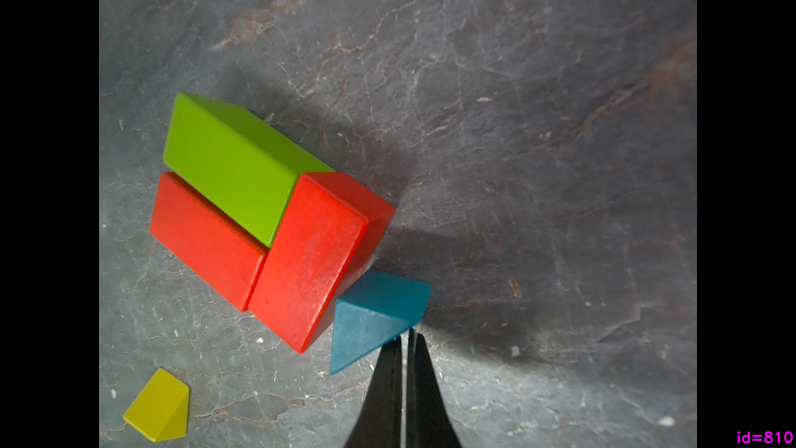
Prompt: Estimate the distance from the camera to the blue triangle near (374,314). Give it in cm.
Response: 8.7 centimeters

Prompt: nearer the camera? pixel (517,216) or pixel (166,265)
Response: Pixel (517,216)

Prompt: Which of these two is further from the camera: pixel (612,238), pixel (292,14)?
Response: Pixel (292,14)

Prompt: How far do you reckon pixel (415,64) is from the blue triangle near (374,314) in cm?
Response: 8.9 centimeters

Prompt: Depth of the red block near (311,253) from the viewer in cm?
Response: 9.0 centimeters

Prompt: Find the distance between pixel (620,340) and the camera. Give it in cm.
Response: 9.3 centimeters

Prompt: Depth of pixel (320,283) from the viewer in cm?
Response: 9.1 centimeters

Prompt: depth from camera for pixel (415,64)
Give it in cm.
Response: 9.7 centimeters

